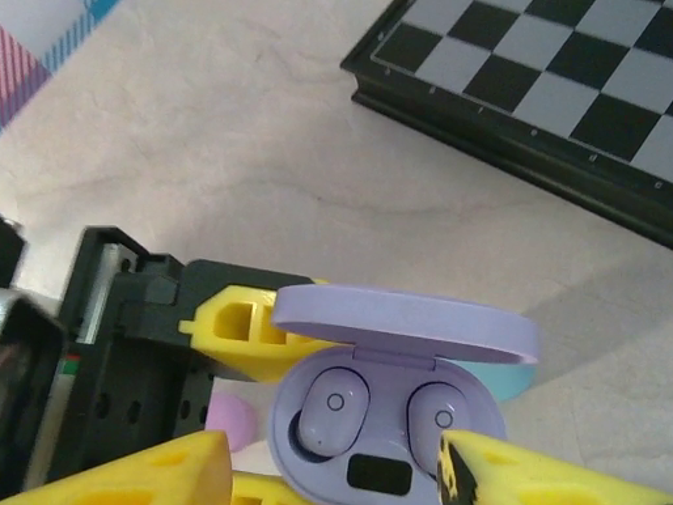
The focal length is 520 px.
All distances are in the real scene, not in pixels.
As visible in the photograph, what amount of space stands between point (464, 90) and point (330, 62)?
0.486 ft

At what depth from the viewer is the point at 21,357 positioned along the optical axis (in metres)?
0.094

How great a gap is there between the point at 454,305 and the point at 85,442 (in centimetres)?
10.0

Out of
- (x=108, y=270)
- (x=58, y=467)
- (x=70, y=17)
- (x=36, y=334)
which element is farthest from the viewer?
(x=70, y=17)

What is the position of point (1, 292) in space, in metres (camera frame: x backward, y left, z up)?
(-0.083, 0.056, -0.007)

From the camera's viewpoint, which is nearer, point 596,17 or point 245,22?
point 596,17

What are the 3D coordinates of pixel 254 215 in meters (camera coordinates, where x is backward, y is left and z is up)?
(-0.419, 0.067, 0.030)

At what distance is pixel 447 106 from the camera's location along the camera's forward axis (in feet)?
1.196

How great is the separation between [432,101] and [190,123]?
0.232 m

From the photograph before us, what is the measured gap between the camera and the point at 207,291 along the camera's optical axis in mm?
142

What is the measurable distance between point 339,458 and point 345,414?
0.039ft

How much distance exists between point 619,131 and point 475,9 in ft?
0.477

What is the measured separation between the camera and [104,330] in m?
0.138

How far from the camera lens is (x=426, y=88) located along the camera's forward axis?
1.230 feet

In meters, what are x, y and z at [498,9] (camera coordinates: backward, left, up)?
(-0.387, -0.120, 0.180)

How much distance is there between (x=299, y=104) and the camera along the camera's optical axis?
0.454 m

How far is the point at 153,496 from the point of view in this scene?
0.067 m

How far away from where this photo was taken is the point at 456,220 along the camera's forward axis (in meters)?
0.373

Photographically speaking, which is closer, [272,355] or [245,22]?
[272,355]

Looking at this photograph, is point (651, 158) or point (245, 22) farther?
point (245, 22)

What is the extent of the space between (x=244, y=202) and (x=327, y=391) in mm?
320

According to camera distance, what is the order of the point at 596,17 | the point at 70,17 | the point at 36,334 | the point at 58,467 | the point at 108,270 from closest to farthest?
the point at 36,334 → the point at 58,467 → the point at 108,270 → the point at 596,17 → the point at 70,17

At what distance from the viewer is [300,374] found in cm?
13.2
